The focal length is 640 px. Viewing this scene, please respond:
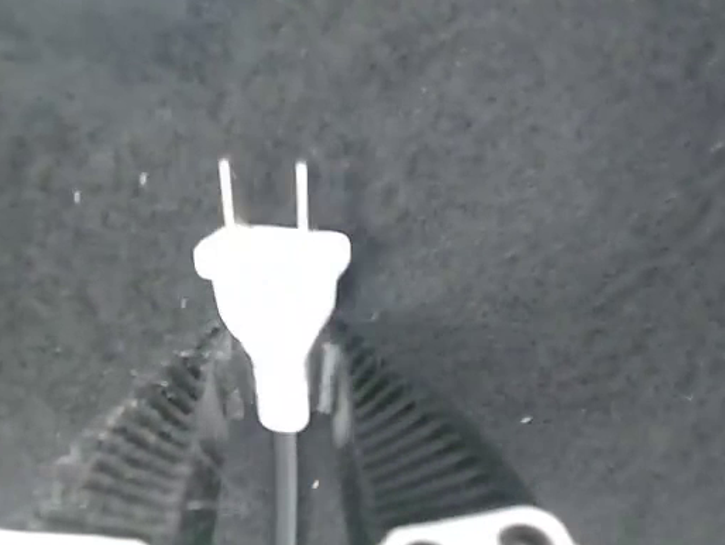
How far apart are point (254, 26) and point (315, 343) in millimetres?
56

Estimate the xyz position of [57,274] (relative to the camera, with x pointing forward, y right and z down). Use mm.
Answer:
(113, -55, 0)

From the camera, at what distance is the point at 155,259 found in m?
0.113

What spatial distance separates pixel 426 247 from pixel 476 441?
0.036 m

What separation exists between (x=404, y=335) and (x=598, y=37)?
61 millimetres

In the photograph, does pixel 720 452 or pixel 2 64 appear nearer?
pixel 2 64

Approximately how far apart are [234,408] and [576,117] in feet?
0.253

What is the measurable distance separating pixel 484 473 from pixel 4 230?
89 mm

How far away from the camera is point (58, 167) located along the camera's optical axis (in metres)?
0.106

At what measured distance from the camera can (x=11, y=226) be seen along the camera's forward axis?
0.109m

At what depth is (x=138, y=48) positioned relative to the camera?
10.1cm

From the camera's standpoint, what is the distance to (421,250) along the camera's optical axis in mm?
117

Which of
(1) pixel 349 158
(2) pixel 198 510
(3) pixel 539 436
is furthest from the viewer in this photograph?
(3) pixel 539 436

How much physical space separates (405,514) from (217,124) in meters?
0.067

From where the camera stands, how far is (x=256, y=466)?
0.418ft

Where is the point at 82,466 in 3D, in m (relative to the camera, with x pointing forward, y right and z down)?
(0.086, -0.038, 0.026)

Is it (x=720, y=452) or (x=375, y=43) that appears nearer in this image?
(x=375, y=43)

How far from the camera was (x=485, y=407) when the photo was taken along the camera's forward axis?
129mm

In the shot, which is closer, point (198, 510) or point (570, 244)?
point (198, 510)

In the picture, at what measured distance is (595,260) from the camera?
0.121m

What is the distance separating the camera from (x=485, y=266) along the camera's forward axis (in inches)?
4.69

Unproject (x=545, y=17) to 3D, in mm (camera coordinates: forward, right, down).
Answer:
(105, 30, -41)

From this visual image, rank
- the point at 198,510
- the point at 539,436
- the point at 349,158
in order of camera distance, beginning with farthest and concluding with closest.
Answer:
1. the point at 539,436
2. the point at 349,158
3. the point at 198,510
